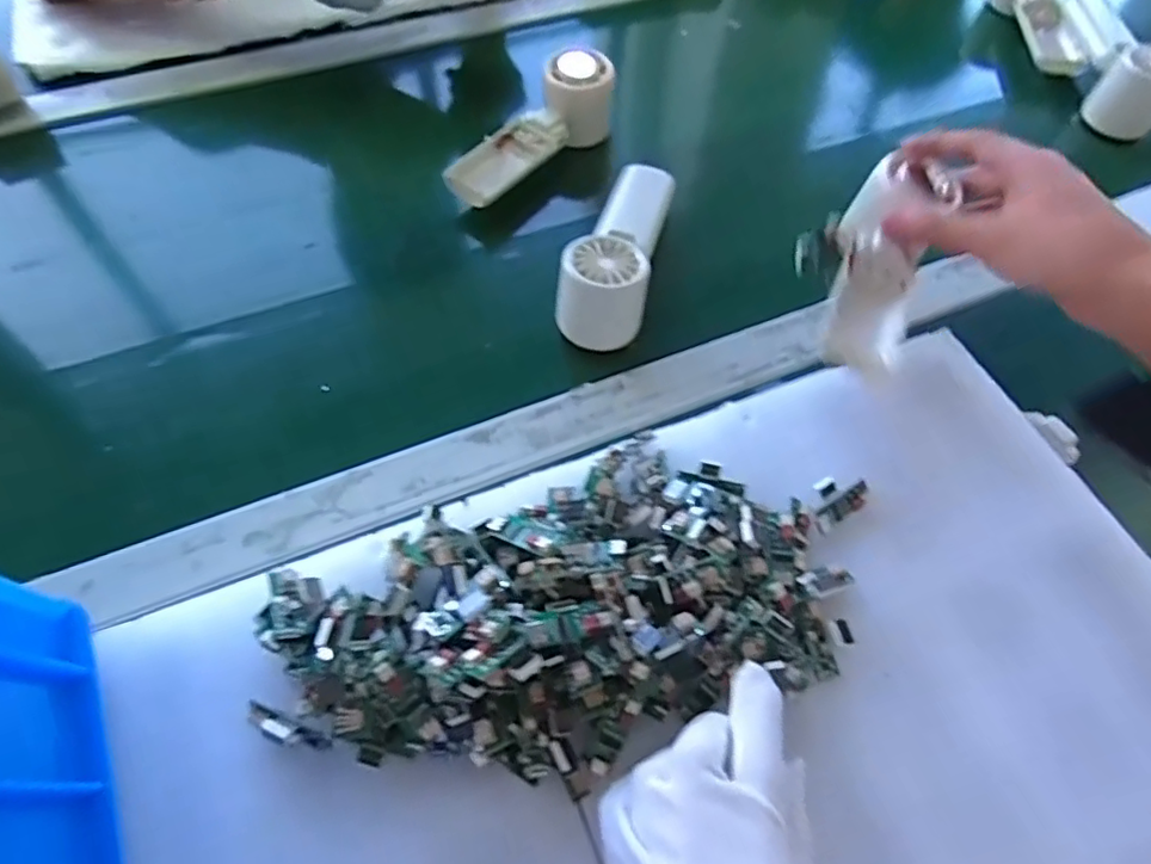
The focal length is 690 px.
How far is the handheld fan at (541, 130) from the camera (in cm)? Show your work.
Edge pixels: (607, 57), (465, 207)
True size ≈ 16.0 cm
Size in the image = √((607 - 465)² + (207 - 57)²) = 207 px
Depth = focal length · true size / size in the image = 690 · 16.0 / 207 = 53.3 cm
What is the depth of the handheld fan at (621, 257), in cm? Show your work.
Edge pixels: (633, 164), (586, 351)
True size ≈ 13.4 cm
Size in the image = √((633 - 586)² + (351 - 164)²) = 193 px
Depth = focal length · true size / size in the image = 690 · 13.4 / 193 = 47.9 cm
